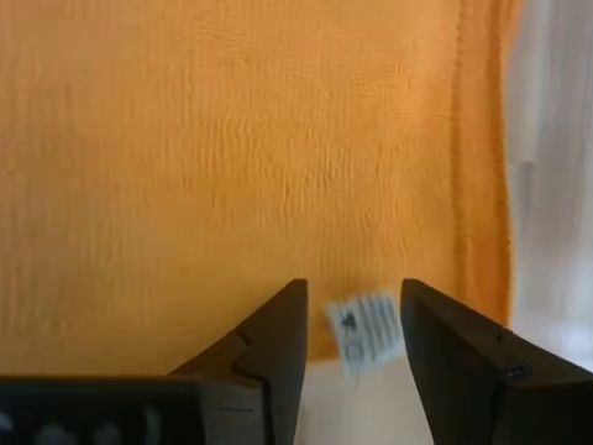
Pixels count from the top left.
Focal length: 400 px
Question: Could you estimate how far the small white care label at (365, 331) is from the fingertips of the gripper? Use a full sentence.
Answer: From the fingertips, the distance to the small white care label at (365, 331) comes to 1.4 centimetres.

